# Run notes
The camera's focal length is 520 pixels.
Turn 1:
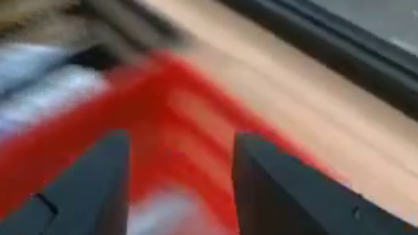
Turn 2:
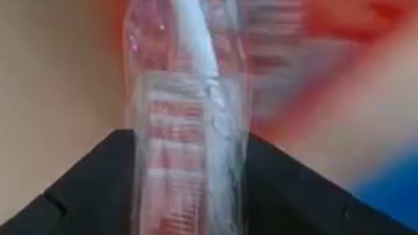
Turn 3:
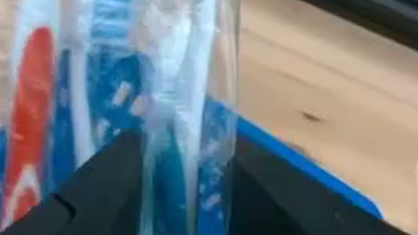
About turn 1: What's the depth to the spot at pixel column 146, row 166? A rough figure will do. around 11 inches
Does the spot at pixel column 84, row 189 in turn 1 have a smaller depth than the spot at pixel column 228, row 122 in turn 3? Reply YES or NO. YES
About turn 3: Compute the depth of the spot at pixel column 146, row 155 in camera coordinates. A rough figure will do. around 4 inches
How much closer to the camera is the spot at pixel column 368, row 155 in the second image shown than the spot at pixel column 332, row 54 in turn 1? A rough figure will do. 2 inches
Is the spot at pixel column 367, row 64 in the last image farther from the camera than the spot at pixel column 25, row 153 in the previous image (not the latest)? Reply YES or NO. YES
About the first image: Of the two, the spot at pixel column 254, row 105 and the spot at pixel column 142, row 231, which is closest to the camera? the spot at pixel column 142, row 231
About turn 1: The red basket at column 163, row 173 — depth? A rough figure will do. around 11 inches
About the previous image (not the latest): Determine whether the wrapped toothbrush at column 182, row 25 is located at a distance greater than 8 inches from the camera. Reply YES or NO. NO
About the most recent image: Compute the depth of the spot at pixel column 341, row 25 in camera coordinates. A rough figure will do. around 11 inches
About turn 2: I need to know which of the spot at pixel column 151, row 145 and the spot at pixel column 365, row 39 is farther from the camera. the spot at pixel column 365, row 39
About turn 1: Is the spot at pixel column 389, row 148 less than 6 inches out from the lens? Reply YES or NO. NO
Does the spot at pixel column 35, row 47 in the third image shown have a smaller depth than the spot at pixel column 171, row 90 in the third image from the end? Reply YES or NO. YES
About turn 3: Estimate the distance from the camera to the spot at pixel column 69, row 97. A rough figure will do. around 5 inches
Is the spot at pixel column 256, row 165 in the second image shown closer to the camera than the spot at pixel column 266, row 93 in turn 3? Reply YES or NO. YES
